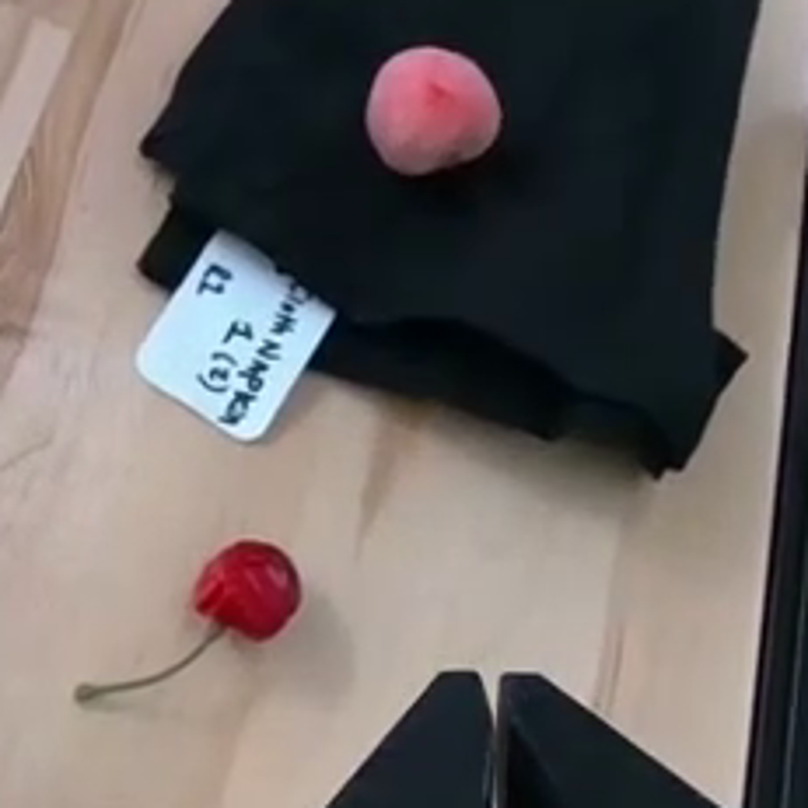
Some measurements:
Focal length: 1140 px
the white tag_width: 3 cm.
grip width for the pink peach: 3 cm.
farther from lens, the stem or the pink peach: The pink peach.
